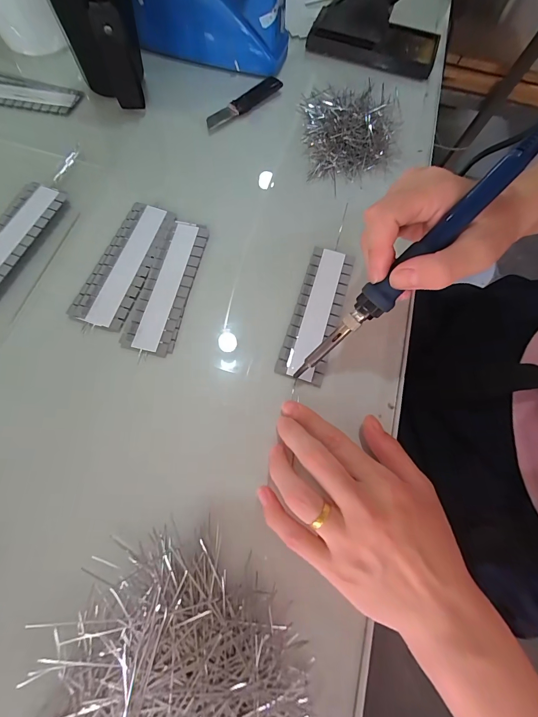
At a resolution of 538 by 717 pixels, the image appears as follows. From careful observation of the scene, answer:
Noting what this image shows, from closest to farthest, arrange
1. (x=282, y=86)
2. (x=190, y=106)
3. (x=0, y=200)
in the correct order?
(x=282, y=86) < (x=190, y=106) < (x=0, y=200)

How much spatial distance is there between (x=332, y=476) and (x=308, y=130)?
1.102 feet

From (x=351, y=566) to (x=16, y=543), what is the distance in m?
0.217

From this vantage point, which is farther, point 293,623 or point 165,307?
point 165,307

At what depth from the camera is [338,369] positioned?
28.0cm

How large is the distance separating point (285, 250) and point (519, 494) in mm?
296

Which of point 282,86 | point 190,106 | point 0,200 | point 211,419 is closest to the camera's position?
point 211,419

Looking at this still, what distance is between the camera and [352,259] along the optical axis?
30.4cm

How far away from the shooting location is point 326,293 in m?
0.293

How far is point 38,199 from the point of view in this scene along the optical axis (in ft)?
0.907

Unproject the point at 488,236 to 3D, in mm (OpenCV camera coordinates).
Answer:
(129, -75, 200)

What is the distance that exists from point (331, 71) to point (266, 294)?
0.326 m

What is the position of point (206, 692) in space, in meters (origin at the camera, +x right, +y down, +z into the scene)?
(-0.036, 0.178, 0.209)

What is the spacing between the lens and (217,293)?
0.286 meters

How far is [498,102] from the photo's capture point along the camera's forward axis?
0.937 m

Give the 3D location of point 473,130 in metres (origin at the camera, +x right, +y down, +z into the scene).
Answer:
(0.642, -0.731, 1.015)

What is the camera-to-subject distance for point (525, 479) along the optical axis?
1.086ft

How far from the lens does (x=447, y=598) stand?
216 mm

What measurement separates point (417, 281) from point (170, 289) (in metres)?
0.190

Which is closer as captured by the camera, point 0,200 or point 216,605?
point 216,605

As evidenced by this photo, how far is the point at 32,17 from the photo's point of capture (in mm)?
305

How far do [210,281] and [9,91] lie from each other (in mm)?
330

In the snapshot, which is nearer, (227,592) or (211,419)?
(227,592)
